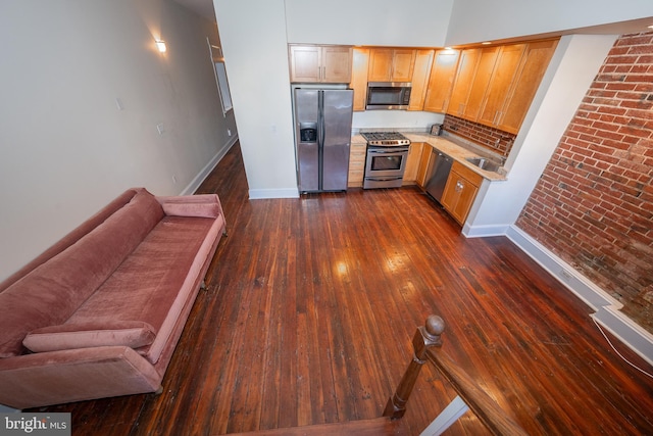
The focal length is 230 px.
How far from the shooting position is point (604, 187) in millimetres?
2191

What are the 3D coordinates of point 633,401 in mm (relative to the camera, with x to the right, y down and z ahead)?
(2115, 1267, 1618)

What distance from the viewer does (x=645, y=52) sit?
73.5 inches

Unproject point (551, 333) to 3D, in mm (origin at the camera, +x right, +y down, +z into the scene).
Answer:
(1942, 995, 2025)

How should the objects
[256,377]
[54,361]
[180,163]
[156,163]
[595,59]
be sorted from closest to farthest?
[54,361]
[256,377]
[595,59]
[156,163]
[180,163]

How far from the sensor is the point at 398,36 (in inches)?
137

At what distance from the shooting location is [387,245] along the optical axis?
3027mm

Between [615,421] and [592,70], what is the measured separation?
2.82 m

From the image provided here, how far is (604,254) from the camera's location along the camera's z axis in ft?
7.23

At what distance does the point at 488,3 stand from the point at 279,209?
12.1ft

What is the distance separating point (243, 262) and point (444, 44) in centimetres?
425

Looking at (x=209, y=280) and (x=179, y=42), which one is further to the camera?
(x=179, y=42)

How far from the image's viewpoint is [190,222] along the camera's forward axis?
2656 mm

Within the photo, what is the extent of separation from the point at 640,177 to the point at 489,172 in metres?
1.15

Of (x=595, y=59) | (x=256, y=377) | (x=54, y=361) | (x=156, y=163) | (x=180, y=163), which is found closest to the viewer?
(x=54, y=361)

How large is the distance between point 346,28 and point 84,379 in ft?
14.7

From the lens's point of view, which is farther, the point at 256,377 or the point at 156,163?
the point at 156,163

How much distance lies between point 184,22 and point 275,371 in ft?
18.6

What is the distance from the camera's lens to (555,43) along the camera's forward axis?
2.19 meters

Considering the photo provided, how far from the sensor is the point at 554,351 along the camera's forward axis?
190cm

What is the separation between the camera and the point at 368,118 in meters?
4.36

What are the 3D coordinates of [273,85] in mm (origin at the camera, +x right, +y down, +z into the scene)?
(-726, -1833, 3242)

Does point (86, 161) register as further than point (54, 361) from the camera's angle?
Yes
